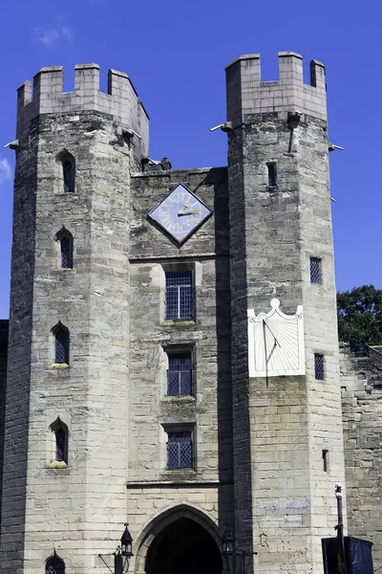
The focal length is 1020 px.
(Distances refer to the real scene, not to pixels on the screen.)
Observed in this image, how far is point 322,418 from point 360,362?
2.98 meters

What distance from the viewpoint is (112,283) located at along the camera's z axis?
26922mm

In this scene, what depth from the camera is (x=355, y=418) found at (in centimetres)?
2736

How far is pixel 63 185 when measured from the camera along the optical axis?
27641 mm

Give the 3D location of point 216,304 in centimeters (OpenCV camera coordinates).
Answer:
(67, 47, 2711)

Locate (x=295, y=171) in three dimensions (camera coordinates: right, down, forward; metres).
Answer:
(2.73, -3.01, 26.72)

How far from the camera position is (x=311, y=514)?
24172mm

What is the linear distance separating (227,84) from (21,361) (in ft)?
30.8

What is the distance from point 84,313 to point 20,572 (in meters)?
6.55

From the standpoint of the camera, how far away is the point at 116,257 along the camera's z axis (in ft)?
89.4

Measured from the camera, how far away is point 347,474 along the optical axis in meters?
26.8

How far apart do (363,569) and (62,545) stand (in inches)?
291

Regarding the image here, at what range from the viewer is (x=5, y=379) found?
2886cm

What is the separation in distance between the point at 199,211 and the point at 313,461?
7.49 m

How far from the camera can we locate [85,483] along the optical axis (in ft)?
81.8

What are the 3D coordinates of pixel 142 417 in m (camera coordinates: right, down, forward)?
(-1.25, 3.39, 26.58)

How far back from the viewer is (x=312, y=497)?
24.3 metres

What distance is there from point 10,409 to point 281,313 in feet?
24.4
